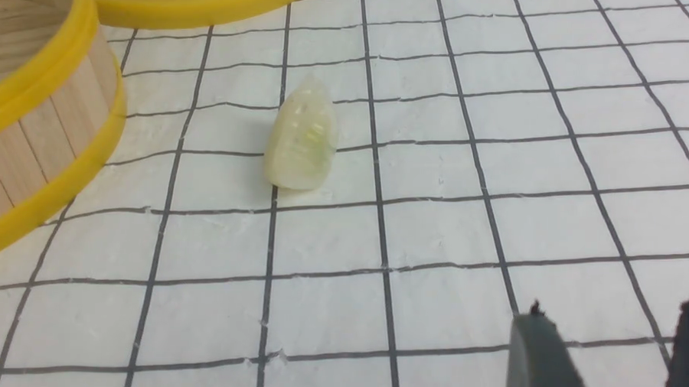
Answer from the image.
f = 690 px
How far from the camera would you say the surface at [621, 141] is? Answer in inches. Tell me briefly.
13.3 inches.
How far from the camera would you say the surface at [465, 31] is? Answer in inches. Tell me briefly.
16.7 inches.
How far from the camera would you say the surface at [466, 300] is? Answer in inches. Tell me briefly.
10.7 inches.
